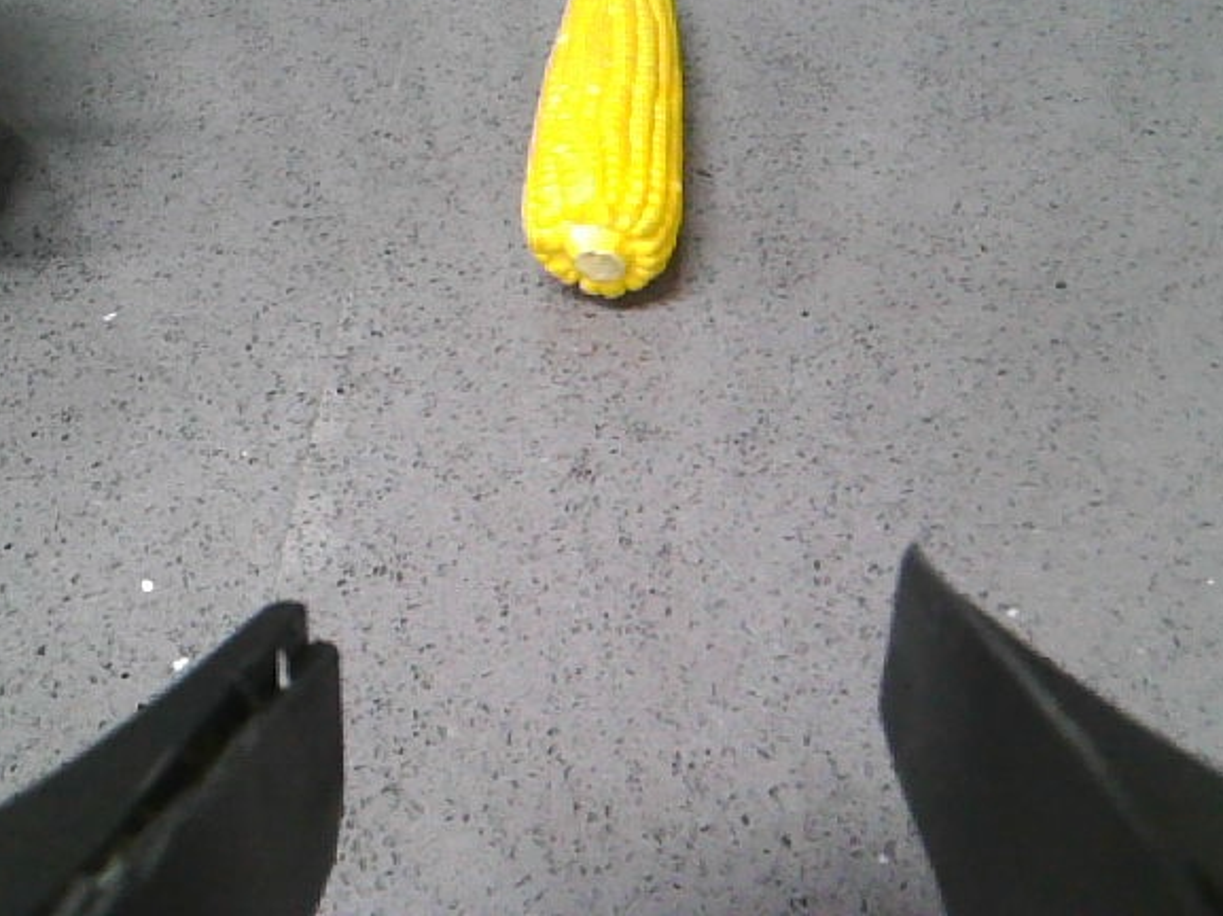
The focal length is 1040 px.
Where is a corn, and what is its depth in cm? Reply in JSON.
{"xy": [603, 172], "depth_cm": 32.3}
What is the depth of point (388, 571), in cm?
29.5
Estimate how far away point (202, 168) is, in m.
0.401
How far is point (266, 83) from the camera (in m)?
0.431
